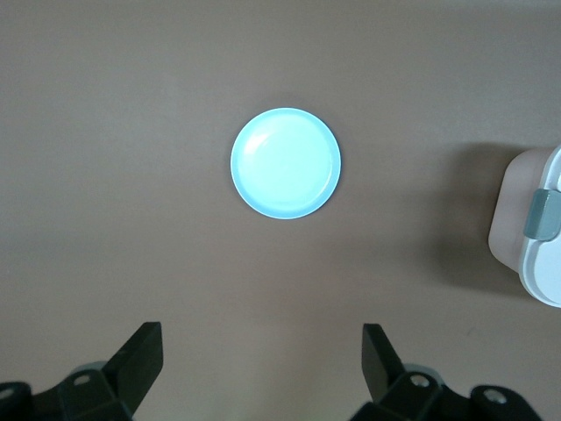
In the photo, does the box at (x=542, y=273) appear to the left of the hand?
No
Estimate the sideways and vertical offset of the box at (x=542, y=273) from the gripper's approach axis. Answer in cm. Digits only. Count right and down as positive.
[34.8, 3.9]
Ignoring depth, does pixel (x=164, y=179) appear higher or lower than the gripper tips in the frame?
Higher
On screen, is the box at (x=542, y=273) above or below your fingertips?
Above
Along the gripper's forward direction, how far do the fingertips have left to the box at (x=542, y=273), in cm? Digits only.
27.4
